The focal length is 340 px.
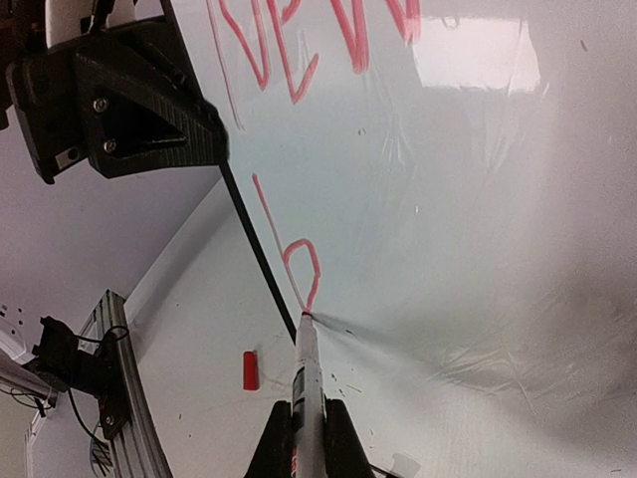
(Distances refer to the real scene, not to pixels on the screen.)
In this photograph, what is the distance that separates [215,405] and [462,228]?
13.51 inches

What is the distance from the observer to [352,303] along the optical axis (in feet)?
0.394

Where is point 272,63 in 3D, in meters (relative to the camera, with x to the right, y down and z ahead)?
(-0.011, -0.048, 0.085)

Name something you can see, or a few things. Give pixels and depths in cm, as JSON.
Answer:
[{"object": "marker", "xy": [307, 378], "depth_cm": 10.3}]

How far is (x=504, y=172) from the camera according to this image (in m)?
0.062

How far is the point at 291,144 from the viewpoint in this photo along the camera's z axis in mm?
98

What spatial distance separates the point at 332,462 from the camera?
66 millimetres

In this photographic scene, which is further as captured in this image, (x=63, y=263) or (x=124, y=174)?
(x=63, y=263)

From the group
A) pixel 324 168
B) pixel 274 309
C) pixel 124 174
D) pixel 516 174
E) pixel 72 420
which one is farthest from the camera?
pixel 72 420

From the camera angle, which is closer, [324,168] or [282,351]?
[324,168]

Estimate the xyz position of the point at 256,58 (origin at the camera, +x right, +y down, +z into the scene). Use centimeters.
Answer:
(-1.6, -5.2, 8.8)

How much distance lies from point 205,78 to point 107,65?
0.045 metres

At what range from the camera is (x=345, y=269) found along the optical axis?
11.3 cm

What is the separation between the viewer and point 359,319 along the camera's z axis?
0.403 ft

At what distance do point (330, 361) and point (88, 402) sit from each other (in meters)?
0.559

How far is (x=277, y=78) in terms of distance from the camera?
87 mm

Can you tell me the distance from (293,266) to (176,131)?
76 mm

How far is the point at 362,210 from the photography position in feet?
0.310
